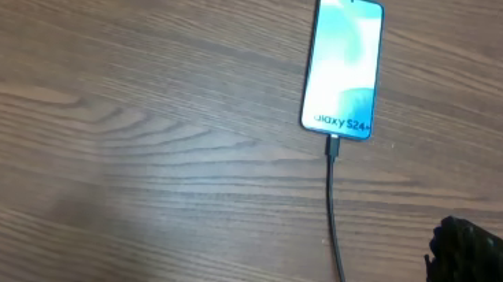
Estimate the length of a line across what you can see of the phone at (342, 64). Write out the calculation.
Actual size ≈ 7.7 cm
Endpoints: (308, 60), (377, 70)
Apparent size = √((377 − 308)² + (70 − 60)²) = 70 px
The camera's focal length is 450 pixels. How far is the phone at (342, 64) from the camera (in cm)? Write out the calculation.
Distance from the camera = focal length × actual size / apparent size = 450 × 7.7 / 70 = 49.5 cm
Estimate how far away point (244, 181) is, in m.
0.45
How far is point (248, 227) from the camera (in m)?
0.44
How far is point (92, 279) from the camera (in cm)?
41.2
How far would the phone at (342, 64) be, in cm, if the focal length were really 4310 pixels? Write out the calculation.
Distance from the camera = focal length × actual size / apparent size = 4310 × 7.7 / 70 = 474.1 cm
